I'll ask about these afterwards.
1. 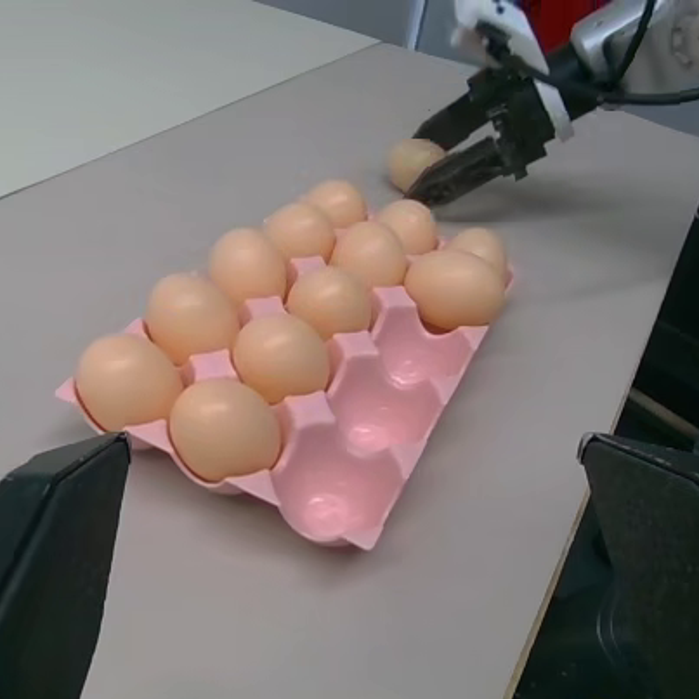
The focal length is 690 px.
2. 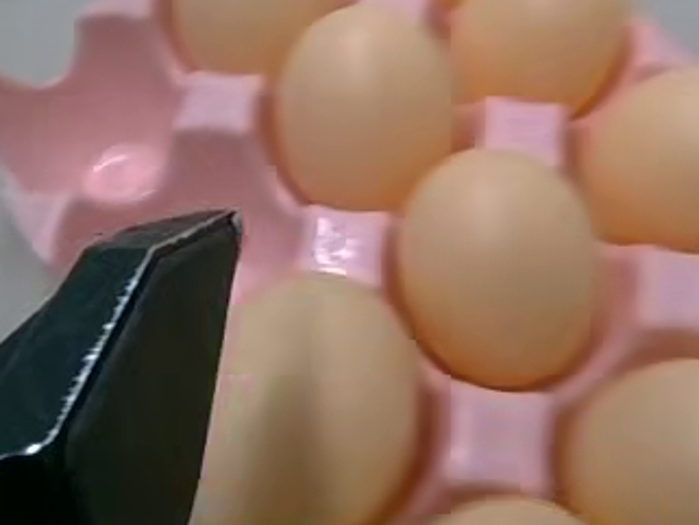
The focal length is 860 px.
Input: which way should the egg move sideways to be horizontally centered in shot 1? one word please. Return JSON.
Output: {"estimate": "right"}
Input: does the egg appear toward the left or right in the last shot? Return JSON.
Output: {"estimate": "right"}
